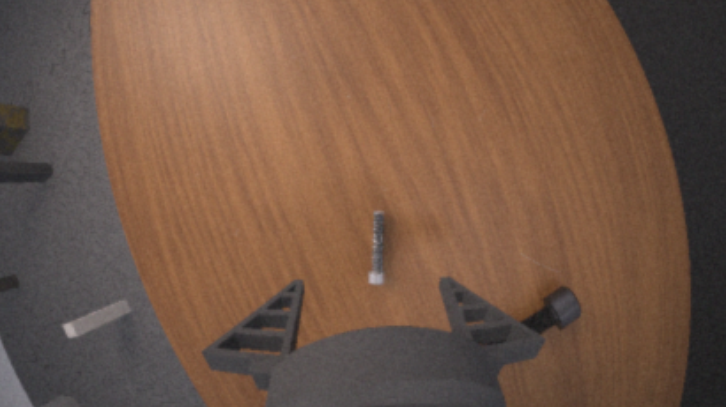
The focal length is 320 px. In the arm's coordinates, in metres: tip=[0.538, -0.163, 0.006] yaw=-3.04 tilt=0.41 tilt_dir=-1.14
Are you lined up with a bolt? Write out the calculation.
Bolt: at (378, 252)
Spot straight below the gripper: (380, 248)
Gap right in the picture ≈ -0.001 m
Gap up in the picture ≈ -0.002 m
Picture right, in the arm's axes = (cos(yaw), sin(yaw)) = (cos(-3.04), sin(-3.04)) = (-0.995, -0.101)
Picture up, in the arm's axes = (-sin(yaw), cos(yaw)) = (0.101, -0.995)
Move = gap right × picture right + gap up × picture up = -0.001 × (-0.995, -0.101) + (-0.002) × (0.101, -0.995) = (0.001, 0.002) m
Target = tip + move = (0.538, -0.163) + (0.001, 0.002) = (0.539, -0.161) m
Distance to move = √(0.001² + 0.002²) = 0.002 m
Lined up (within 0.02 m)? 0.002 < 0.02, so yes
